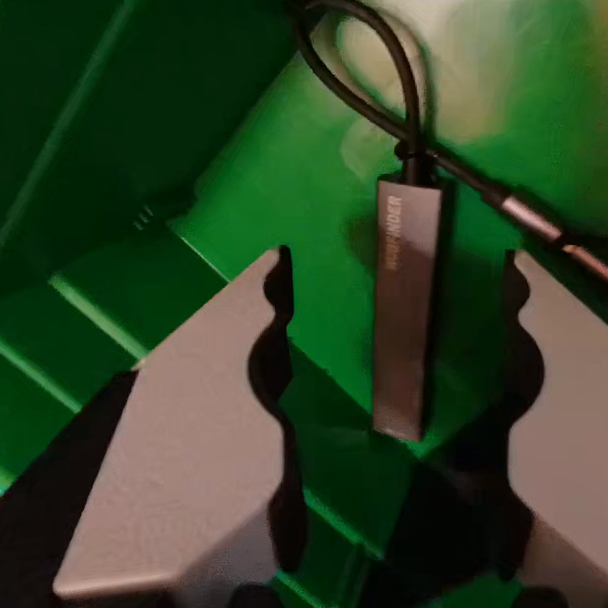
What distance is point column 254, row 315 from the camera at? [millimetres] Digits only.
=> 110
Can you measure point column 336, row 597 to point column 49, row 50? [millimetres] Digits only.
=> 160
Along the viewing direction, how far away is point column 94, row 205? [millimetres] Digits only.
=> 164
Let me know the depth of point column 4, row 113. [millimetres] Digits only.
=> 110
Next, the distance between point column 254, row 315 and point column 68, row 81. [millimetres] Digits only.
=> 57
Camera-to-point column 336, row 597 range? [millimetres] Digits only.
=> 170
